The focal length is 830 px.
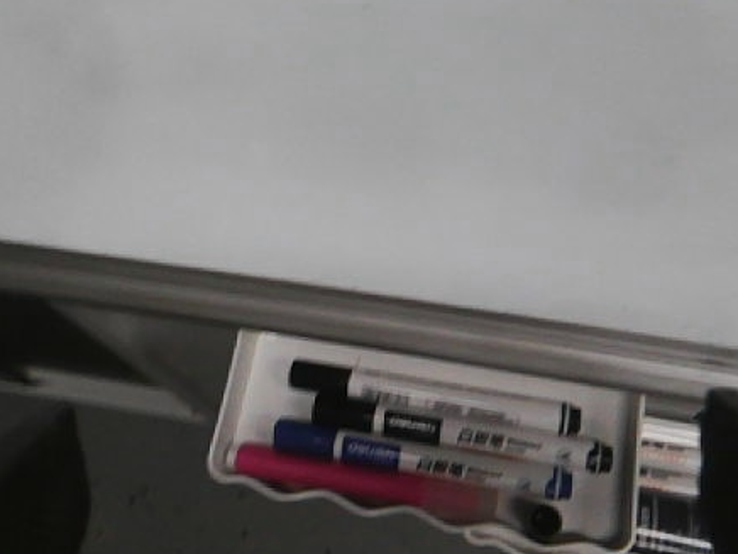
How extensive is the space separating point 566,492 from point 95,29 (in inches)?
11.07

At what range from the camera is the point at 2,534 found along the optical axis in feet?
0.278

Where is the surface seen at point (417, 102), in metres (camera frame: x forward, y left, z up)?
(0.228, -0.013, 0.049)

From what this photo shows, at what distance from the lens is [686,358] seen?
243 mm

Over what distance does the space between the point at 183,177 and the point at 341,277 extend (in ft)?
0.190

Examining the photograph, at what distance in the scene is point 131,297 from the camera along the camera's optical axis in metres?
0.282

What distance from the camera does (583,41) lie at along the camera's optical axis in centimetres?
21.0

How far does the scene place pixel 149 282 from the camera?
0.278m

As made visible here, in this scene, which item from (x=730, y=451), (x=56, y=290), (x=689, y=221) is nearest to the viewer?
(x=730, y=451)

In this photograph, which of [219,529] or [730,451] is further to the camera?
[219,529]

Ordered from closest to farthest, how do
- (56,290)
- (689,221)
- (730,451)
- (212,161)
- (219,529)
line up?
1. (730,451)
2. (689,221)
3. (212,161)
4. (56,290)
5. (219,529)

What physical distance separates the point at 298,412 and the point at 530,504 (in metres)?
0.123

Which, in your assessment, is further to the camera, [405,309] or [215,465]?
[215,465]

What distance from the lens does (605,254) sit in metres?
0.236

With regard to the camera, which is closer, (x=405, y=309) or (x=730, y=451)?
(x=730, y=451)

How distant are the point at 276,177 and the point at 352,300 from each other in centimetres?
4.6

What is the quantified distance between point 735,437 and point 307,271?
0.591 ft

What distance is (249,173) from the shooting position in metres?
0.253

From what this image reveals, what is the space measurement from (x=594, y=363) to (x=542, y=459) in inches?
6.12

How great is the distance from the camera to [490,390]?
40.4 cm

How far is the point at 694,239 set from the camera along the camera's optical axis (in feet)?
0.745

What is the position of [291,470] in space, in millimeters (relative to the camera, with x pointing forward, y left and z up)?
(406, 37, -92)

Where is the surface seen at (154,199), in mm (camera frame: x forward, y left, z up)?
(266, 68, 25)
